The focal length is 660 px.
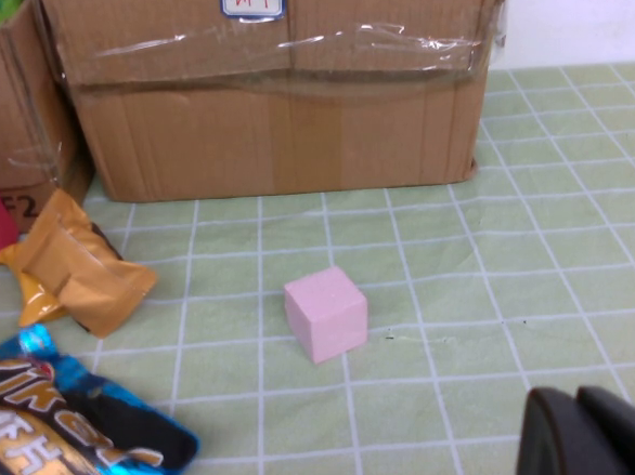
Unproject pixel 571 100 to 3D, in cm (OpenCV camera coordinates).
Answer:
(25.8, -14.0, 68.3)

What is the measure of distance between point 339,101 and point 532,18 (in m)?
0.32

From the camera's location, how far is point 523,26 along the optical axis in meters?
0.72

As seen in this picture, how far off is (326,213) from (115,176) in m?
0.18

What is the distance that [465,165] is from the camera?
56.2 centimetres

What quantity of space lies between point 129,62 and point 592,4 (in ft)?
1.63

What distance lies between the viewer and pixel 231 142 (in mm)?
529

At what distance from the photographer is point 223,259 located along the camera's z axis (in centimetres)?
50.0

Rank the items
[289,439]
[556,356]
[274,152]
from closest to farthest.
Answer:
[289,439], [556,356], [274,152]

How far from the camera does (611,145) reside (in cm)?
61.7

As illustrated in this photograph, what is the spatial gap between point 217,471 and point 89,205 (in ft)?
0.95

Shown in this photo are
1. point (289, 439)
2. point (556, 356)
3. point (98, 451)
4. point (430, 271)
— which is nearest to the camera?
point (98, 451)

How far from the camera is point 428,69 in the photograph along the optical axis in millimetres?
495

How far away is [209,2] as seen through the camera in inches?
17.70

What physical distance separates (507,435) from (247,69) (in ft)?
1.00

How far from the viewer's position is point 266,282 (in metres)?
0.48

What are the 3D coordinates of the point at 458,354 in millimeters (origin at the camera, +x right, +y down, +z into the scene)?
(90, 75, 421)

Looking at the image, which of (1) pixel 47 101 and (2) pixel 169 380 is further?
(1) pixel 47 101

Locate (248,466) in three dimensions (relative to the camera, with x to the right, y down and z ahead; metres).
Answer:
(-0.038, 0.126, 0.358)

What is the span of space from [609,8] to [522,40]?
9.2cm

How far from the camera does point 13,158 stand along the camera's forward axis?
0.48m

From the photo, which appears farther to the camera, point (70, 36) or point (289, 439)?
point (70, 36)

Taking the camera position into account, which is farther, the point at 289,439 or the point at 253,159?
the point at 253,159
